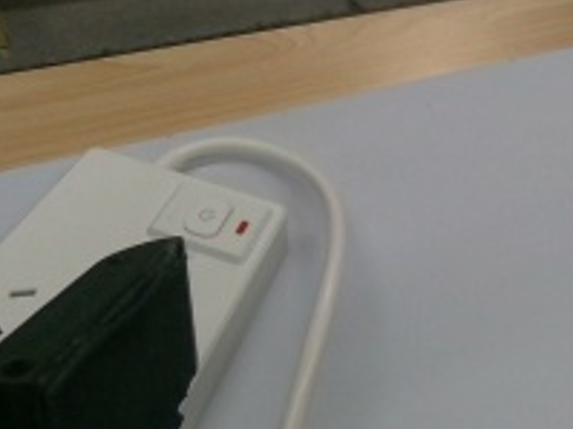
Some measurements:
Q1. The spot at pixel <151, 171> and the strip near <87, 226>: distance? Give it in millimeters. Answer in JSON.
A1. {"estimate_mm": 34}

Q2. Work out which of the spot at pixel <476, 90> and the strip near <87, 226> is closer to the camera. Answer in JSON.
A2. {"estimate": "strip near <87, 226>"}

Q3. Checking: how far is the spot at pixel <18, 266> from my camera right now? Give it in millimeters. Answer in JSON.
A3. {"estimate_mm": 231}

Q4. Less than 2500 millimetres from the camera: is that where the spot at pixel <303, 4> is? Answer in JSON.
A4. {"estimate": true}

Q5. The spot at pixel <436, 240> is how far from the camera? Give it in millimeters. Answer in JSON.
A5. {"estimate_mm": 271}

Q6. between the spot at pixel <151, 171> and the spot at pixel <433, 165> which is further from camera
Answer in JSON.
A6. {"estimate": "spot at pixel <433, 165>"}

